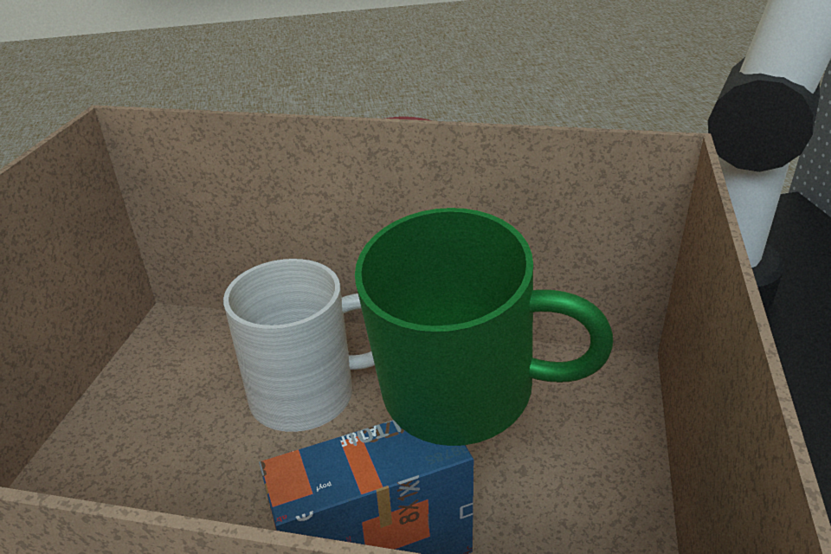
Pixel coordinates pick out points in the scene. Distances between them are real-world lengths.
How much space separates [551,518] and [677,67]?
11.706 feet

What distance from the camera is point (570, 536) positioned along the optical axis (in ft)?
1.290

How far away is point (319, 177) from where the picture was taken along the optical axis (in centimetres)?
48.1

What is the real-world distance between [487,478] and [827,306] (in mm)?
315

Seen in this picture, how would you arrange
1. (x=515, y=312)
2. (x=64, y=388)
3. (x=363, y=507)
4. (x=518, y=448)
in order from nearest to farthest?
1. (x=515, y=312)
2. (x=363, y=507)
3. (x=518, y=448)
4. (x=64, y=388)

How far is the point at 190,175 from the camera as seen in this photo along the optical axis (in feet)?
1.643

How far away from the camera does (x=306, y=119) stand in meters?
0.457

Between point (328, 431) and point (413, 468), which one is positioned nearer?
point (413, 468)

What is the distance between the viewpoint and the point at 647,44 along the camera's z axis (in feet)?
12.573

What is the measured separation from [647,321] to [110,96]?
3.564 meters

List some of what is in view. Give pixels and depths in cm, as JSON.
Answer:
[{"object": "box", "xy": [376, 492], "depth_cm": 32.9}]

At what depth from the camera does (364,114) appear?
321.0 cm

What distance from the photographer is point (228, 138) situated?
0.477 metres

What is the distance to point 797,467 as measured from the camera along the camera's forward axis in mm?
221

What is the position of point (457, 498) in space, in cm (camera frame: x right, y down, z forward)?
(2.1, 11.0, 35.5)

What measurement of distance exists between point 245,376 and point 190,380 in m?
0.075

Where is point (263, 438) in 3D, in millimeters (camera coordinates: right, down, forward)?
(-97, 104, 459)

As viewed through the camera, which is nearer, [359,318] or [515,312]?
[515,312]
